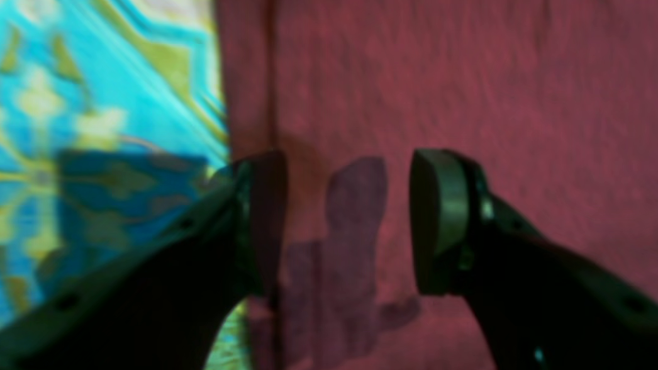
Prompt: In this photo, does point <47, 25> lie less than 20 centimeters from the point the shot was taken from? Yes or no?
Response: Yes

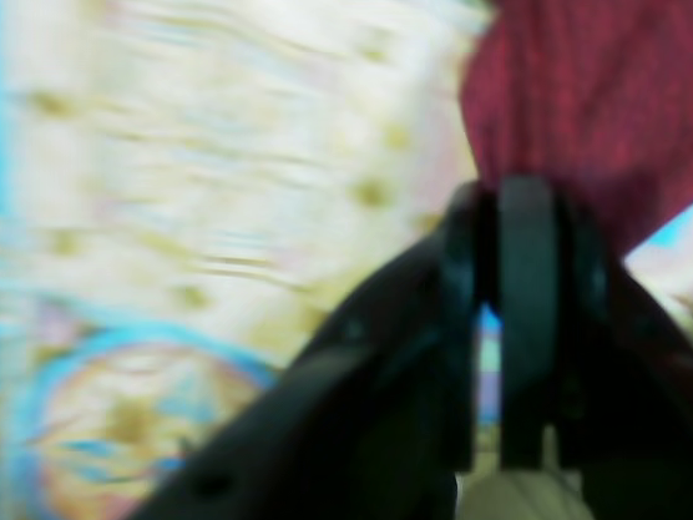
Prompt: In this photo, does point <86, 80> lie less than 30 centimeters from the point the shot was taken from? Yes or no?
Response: Yes

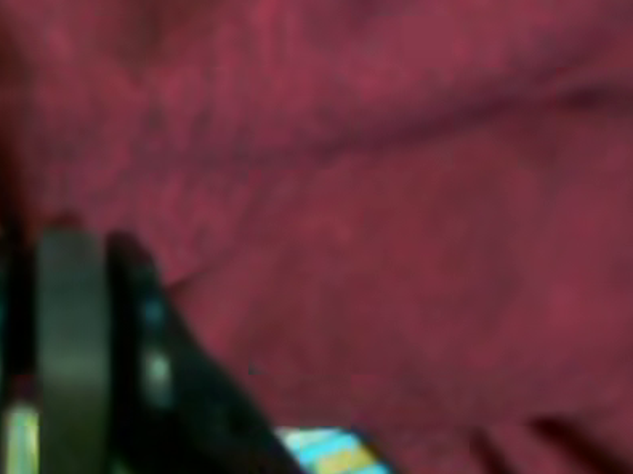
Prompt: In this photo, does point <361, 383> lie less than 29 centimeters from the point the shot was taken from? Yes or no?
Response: Yes

